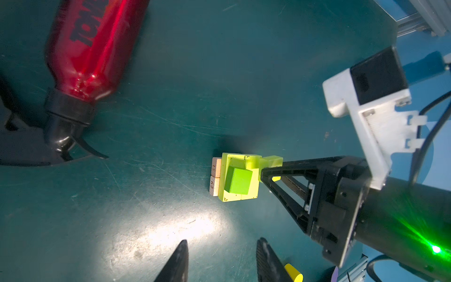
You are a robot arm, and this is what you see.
Identify the direction, left or right, in which the red bottle must move to be horizontally centred in the picture.
Answer:
right
Which way, up or down in the image, would the lime-green cube located at (x=238, y=177) have to slide to end up at the red bottle?
Answer:
up
Would the gripper, opening to 78 mm, be too small for the lime-green cube located at (x=238, y=177)? (Y/N)
Answer:
N
Looking at the lime-green cube located at (x=238, y=177), would the red bottle have to come closer to the camera or go farther from it to end up there?
Answer:
farther
In the wrist camera image, does the red bottle need to be moved right or left to be at the lime-green cube located at (x=238, y=177)?
Answer:
right
